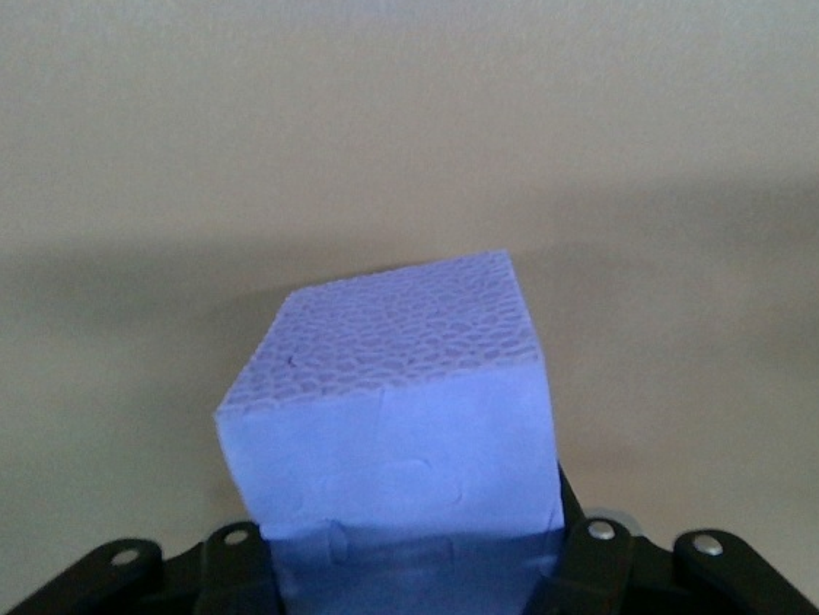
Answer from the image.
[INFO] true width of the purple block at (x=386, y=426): 60 mm
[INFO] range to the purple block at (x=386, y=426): 104 mm
